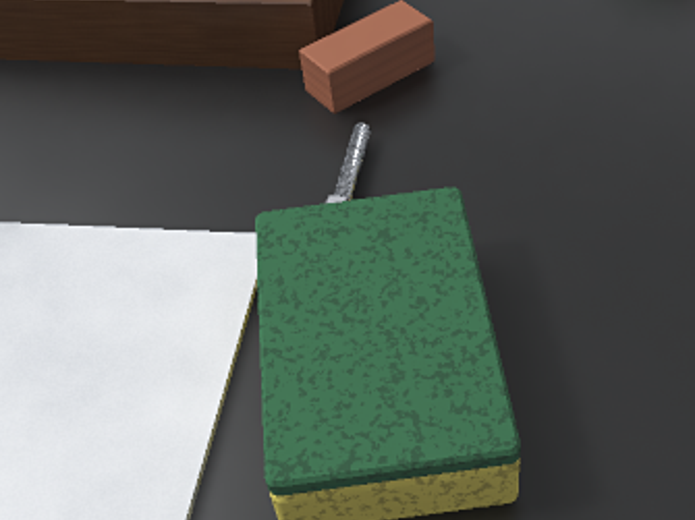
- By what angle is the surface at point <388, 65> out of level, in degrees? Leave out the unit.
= 90
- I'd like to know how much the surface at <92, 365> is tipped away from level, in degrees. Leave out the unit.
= 0
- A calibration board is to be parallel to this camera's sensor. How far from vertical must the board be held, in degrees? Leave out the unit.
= 46
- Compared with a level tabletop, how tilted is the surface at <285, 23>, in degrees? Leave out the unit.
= 90
